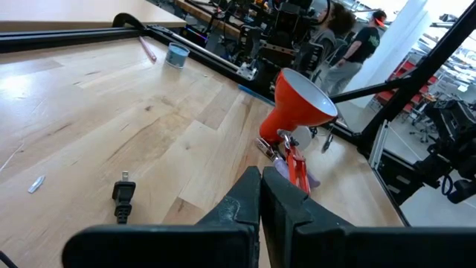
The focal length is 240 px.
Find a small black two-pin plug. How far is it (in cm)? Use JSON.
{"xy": [124, 186], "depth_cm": 24.1}
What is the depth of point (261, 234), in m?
0.292
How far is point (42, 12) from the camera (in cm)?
55.5
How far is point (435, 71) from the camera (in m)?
0.632
